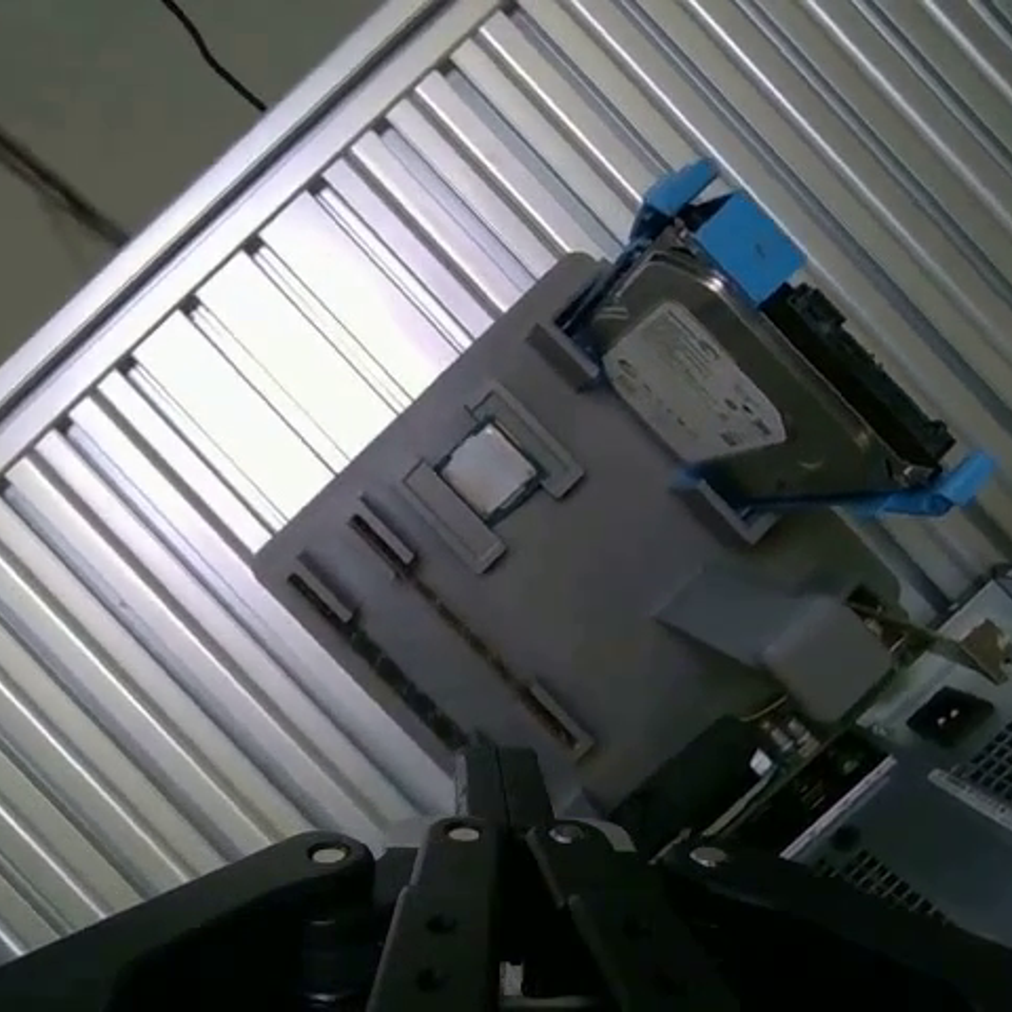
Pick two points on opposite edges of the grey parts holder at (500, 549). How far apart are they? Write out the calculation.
True size ≈ 16.3 cm
Edges: (412, 729), (678, 476)
Size in the image = √((678 − 412)² + (729 − 476)²) = 367 px
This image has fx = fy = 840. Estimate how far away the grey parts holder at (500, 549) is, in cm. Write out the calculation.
Distance = focal length × true size / size in the image = 840 × 16.3 / 367 = 37.3 cm
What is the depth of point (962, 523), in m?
0.378
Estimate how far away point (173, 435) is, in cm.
37.4
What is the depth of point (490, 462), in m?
0.359
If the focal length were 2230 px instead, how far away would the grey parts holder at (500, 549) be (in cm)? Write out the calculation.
Distance = focal length × true size / size in the image = 2230 × 16.3 / 367 = 99.0 cm
